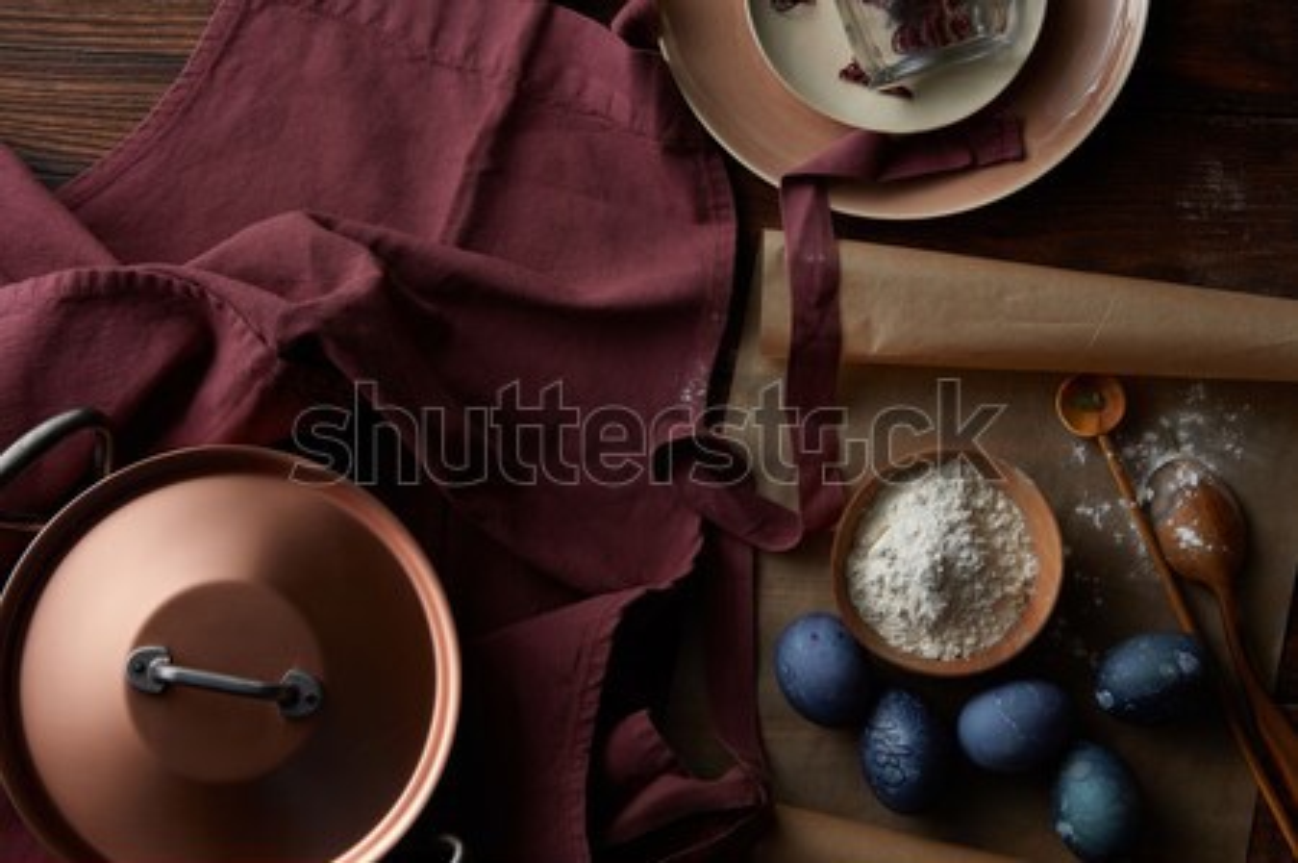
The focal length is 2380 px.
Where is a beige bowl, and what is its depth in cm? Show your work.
Location: (1036, 541)
Edges: (835, 584), (1060, 546)
Apparent size = √((1060 - 835)² + (584 - 546)²) = 228 px
Physical size ≈ 11.0 cm
Depth = focal length × physical size / apparent size = 2380 × 11.0 / 228 = 114.8 cm
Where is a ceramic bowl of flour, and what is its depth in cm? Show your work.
Location: (947, 564)
Edges: (840, 610), (1054, 515)
Apparent size = √((1054 - 840)² + (610 - 515)²) = 234 px
Physical size ≈ 11.2 cm
Depth = focal length × physical size / apparent size = 2380 × 11.2 / 234 = 113.9 cm
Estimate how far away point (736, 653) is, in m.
1.171
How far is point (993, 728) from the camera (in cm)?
112.5
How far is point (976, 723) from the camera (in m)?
1.133
